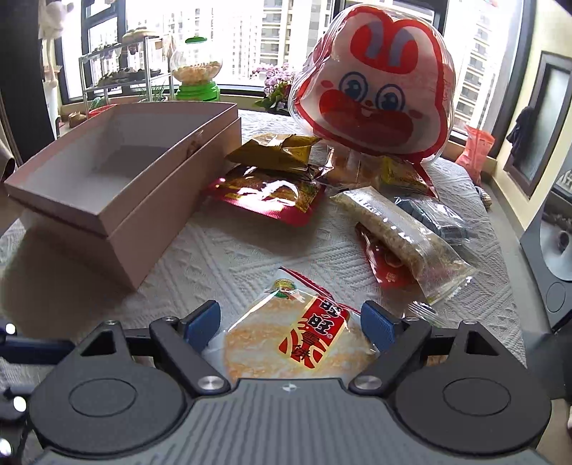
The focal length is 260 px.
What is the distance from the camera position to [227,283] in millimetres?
179

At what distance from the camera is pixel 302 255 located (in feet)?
0.665

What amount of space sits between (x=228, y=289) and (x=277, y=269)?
0.038 metres

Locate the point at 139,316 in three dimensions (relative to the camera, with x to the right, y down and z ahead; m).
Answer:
(-0.099, 0.050, 0.152)

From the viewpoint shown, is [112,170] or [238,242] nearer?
[238,242]

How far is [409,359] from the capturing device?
0.065m

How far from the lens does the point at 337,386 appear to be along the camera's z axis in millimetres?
55

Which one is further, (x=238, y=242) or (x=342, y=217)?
(x=342, y=217)

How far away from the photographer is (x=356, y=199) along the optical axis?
0.199m

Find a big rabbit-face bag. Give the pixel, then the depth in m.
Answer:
(375, 97), 0.278 m

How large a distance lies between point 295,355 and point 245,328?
3.0 centimetres

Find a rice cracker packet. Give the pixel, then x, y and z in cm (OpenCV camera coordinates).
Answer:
[300, 343], at (0.6, 5.2, 12.9)

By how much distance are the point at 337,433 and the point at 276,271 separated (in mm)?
151

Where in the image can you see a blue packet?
(436, 218)

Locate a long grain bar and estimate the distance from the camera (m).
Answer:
[400,229], 0.168 m

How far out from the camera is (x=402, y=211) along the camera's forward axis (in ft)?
0.614

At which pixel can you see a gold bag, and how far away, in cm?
(275, 154), 24.1 cm

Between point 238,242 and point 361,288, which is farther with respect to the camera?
point 238,242

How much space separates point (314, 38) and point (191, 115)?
1.832 metres

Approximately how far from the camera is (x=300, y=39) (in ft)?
5.088

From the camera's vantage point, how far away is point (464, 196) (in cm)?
29.7

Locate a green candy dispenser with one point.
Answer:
(197, 77)

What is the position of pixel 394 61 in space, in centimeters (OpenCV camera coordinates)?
(12.5, -21.3, 24.6)
